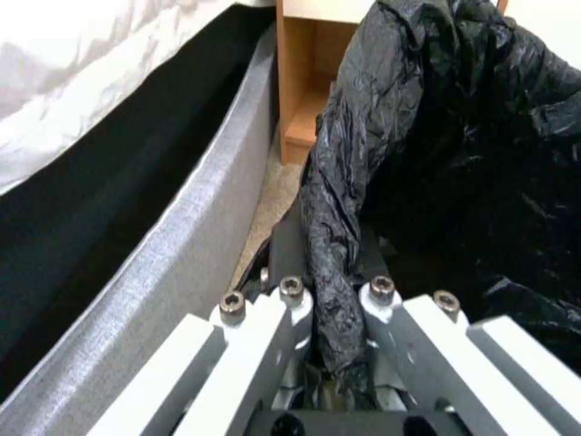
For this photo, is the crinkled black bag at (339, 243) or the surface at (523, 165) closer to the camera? The crinkled black bag at (339, 243) is closer to the camera.
